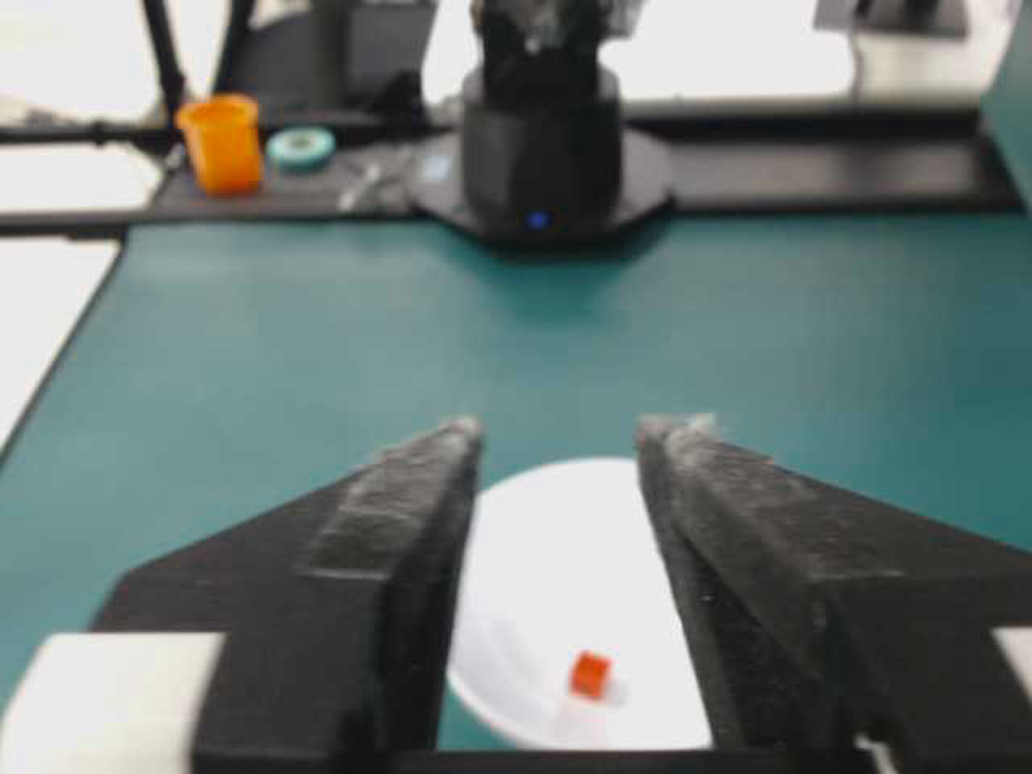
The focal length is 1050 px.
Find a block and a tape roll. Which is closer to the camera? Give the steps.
Block: at (589, 676), depth ≈ 43.5 cm
Tape roll: at (300, 145), depth ≈ 91.2 cm
Depths: 43.5 < 91.2
Answer: block
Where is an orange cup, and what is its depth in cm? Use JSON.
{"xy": [218, 142], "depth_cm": 83.7}
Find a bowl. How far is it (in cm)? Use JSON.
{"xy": [549, 549], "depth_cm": 48.1}
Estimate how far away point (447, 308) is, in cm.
70.8
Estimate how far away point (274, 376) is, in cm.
64.7
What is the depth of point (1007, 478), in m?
0.56
